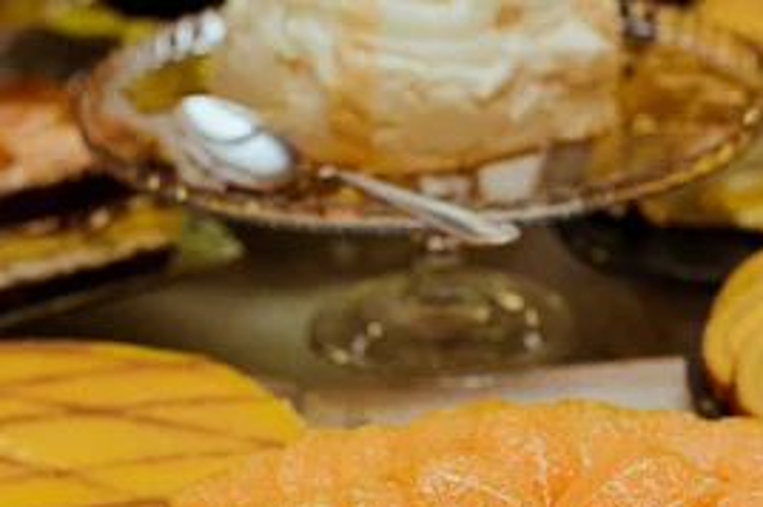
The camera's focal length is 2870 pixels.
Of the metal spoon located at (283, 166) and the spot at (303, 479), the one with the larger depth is the metal spoon located at (283, 166).
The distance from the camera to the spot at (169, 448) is 116 cm.
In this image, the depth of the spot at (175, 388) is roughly 121 cm.
